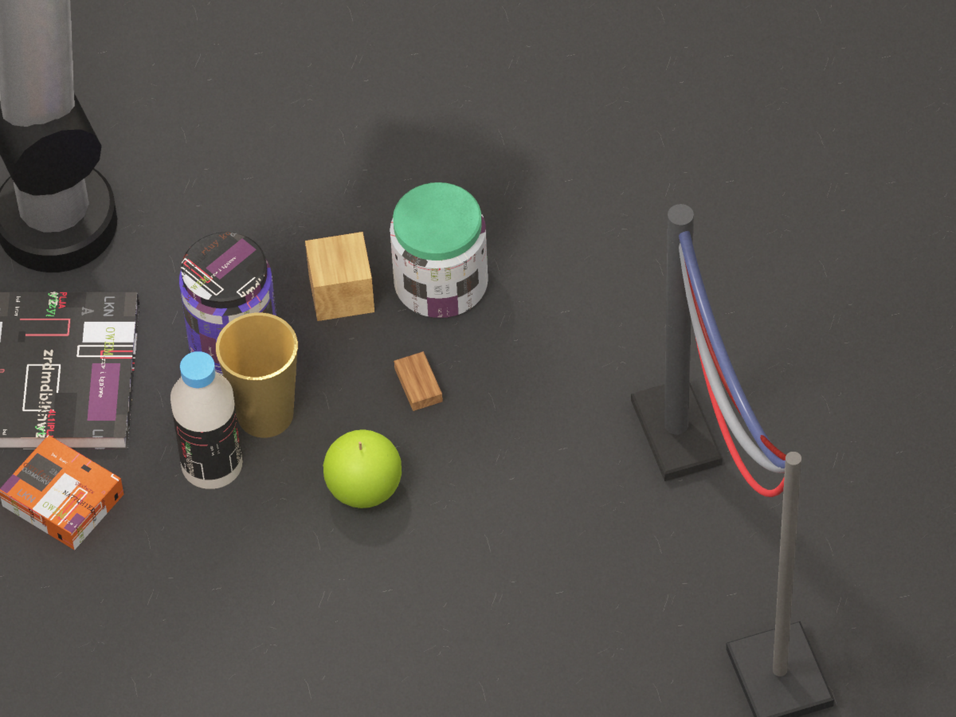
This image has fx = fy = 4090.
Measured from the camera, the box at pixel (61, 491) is 3.7 m away.
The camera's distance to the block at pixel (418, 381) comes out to 3.7 m.
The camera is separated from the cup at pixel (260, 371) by 3.7 m.
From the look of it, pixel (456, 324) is 3.8 m from the camera.
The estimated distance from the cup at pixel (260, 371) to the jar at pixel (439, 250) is 0.2 m.
